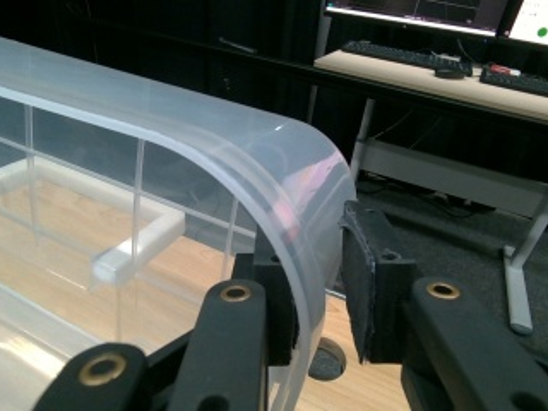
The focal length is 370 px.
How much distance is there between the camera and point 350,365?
1.180 ft

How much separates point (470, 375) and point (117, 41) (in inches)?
62.26

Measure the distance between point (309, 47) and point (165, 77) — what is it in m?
0.769

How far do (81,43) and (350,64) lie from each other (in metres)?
0.921

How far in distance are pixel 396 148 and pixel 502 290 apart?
2.352ft

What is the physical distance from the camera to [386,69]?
1101 millimetres

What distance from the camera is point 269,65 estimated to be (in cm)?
102.6

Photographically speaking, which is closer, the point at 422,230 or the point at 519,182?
the point at 519,182

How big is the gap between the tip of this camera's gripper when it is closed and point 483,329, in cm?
5.9

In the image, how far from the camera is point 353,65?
109.9cm

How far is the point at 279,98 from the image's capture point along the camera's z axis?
203.0 centimetres

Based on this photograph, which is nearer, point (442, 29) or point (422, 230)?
point (442, 29)

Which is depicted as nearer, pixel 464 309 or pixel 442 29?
pixel 464 309

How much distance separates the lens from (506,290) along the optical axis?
56.58 inches

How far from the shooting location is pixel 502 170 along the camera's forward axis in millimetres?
1751

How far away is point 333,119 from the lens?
6.545 feet

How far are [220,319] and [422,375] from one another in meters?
0.039

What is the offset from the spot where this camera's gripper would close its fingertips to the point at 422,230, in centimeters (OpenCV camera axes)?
(69.0, 11.1, 162.6)

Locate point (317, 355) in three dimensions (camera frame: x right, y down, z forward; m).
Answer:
(0.044, 0.150, 0.370)

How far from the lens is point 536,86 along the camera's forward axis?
43.52 inches

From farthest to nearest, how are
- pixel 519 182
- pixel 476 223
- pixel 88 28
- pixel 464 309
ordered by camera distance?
pixel 476 223 > pixel 519 182 > pixel 88 28 > pixel 464 309

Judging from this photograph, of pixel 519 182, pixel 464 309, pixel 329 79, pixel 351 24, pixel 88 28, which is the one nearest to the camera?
pixel 464 309

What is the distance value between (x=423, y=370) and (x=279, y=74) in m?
1.035

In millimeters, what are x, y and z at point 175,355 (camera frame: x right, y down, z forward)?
(-17, 26, 66)

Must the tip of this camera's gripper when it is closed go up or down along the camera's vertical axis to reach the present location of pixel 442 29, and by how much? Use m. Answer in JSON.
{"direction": "up", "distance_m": 0.637}

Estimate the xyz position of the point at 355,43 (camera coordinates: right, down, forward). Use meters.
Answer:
(0.293, -0.582, 1.325)

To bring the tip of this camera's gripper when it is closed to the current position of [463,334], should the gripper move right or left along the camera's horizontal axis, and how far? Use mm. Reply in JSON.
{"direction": "right", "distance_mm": 17}
